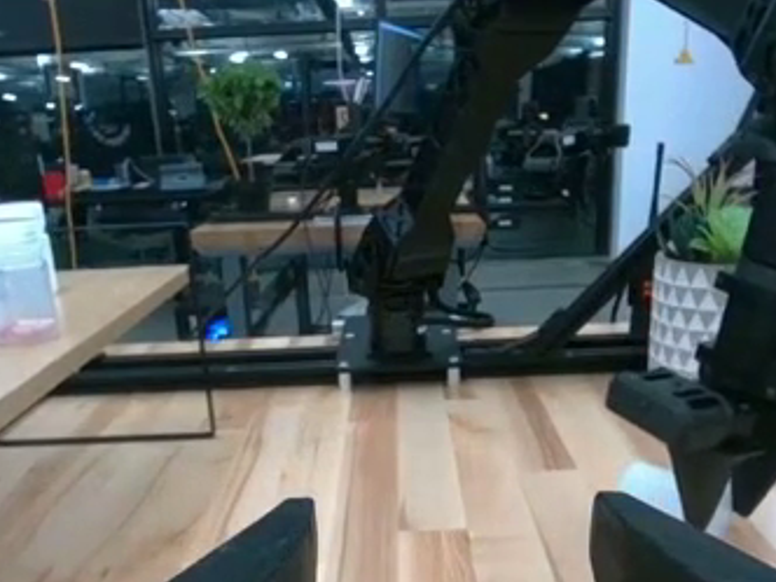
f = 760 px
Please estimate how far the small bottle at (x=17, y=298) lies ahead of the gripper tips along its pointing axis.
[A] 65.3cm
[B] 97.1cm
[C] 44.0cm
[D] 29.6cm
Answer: D
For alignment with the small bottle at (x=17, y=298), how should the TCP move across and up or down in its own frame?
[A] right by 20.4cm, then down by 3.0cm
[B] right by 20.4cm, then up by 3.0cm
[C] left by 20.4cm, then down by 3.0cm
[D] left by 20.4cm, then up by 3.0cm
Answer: C
